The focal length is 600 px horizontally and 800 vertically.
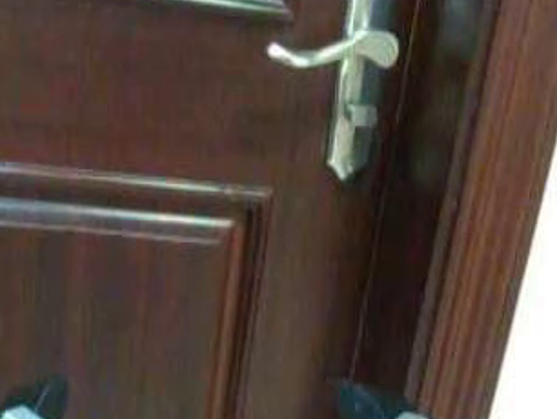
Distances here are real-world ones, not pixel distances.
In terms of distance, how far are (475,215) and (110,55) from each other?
324 millimetres

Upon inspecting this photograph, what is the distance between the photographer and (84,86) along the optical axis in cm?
50.6

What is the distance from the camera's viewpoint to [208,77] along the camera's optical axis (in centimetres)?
53.8

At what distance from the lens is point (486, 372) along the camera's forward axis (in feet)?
1.791

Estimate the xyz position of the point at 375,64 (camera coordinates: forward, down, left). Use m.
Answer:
(0.560, -0.099, -0.085)

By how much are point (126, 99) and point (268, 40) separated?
0.136 m

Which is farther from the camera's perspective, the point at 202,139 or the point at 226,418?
the point at 226,418

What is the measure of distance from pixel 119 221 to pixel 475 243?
311 mm

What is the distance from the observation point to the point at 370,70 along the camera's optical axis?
0.560 m

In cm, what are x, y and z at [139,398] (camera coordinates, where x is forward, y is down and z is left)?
(60.0, 14.7, 14.5)

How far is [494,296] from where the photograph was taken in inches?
20.92

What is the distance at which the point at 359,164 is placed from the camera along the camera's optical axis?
590 mm

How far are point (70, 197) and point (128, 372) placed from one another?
6.01 inches

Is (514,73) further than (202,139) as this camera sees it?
No

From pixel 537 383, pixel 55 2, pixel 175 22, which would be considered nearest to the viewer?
pixel 55 2

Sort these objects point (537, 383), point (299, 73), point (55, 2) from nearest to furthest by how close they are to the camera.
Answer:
point (55, 2)
point (299, 73)
point (537, 383)

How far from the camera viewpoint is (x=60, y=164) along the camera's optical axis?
51.6 centimetres

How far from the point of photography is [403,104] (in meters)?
0.581

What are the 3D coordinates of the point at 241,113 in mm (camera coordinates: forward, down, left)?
(556, -67, 37)

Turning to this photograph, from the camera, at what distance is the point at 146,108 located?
20.78 inches

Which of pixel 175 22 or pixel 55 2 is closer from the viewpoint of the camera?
pixel 55 2

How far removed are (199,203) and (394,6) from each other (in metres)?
0.226

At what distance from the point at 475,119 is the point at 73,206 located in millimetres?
350
